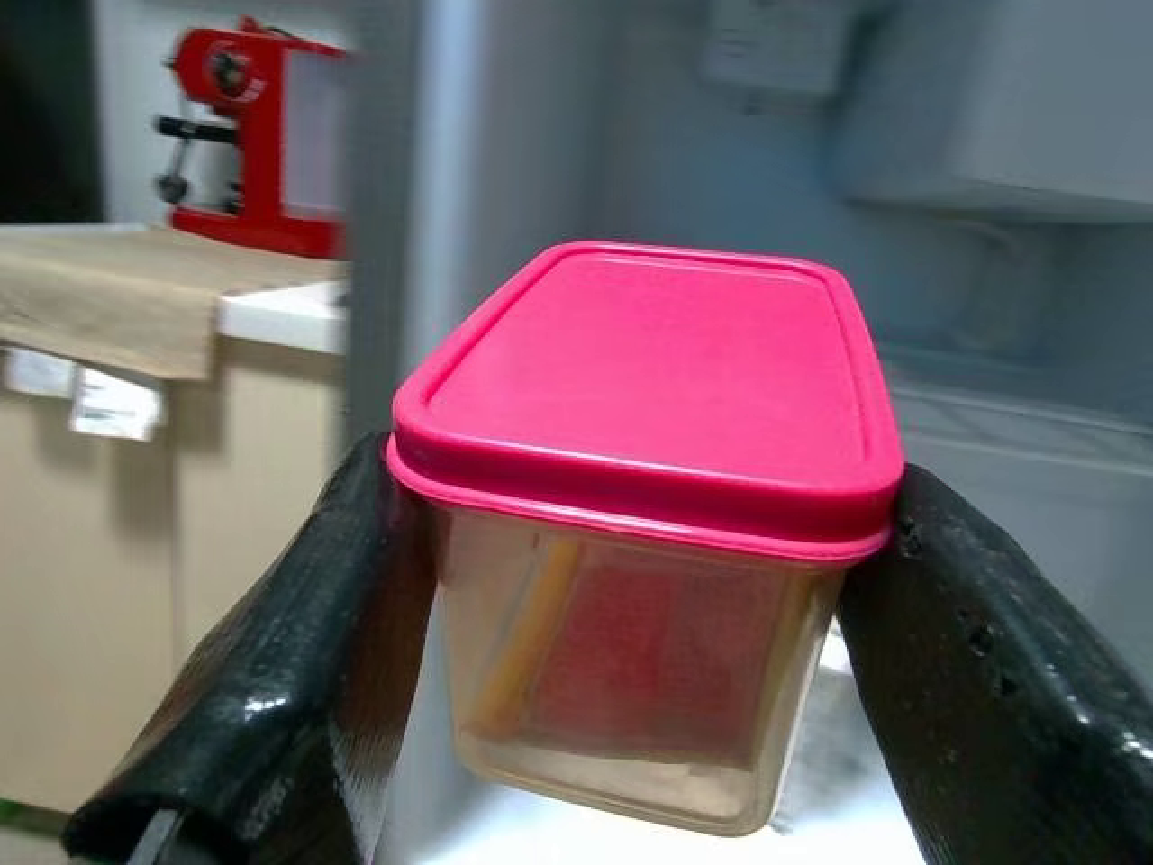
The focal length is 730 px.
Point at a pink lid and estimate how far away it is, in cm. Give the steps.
Pixel: (645, 391)
Opposite edges: (429, 357), (895, 424)
Apparent span = √((895 − 429)² + (424 − 357)²) = 471 px
Actual span ≈ 5.8 cm
Distance from the camera = focal length × actual span / apparent span = 730 × 5.8 / 471 = 9.0 cm
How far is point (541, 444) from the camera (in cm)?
7.7
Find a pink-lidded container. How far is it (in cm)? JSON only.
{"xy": [651, 442], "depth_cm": 7.9}
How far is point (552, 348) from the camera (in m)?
0.11
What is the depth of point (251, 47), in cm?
91.3
